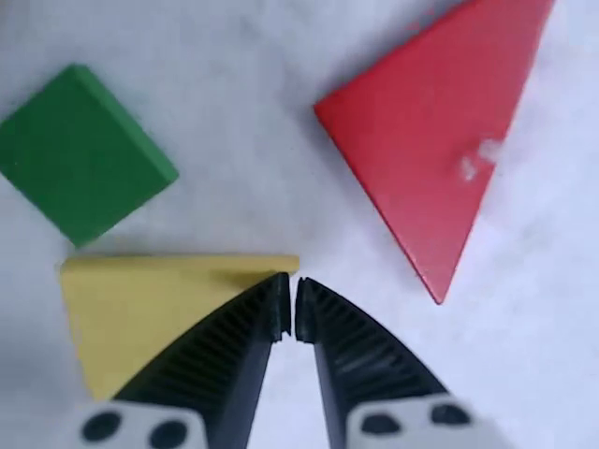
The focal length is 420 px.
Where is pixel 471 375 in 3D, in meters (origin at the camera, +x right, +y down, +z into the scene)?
(0.053, 0.050, 0.140)

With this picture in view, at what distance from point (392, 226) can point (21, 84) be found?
0.10 meters

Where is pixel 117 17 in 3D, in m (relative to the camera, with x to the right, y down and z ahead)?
(-0.046, -0.049, 0.101)

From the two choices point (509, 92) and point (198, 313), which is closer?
point (509, 92)

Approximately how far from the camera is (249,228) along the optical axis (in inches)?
4.75

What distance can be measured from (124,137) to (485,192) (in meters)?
0.09

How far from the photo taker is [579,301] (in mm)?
130

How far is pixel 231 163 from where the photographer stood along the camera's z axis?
11.3cm

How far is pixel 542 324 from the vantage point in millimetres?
133

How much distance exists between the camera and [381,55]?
10.5 cm

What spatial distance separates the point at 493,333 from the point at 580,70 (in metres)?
0.08

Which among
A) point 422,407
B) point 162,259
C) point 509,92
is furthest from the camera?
point 162,259

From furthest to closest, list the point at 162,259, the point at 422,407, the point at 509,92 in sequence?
1. the point at 162,259
2. the point at 509,92
3. the point at 422,407

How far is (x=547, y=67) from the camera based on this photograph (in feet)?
0.35

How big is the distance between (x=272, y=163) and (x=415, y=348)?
75 millimetres

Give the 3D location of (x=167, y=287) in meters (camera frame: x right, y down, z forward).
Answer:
(-0.040, 0.018, 0.119)

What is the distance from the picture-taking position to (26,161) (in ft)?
0.34

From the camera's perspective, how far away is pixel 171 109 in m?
0.11

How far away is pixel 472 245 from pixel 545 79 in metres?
0.05

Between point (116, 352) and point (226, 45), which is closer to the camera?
point (226, 45)

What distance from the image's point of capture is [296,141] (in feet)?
0.37

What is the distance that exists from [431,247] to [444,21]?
5.5 centimetres

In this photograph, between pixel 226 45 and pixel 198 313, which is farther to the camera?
pixel 198 313
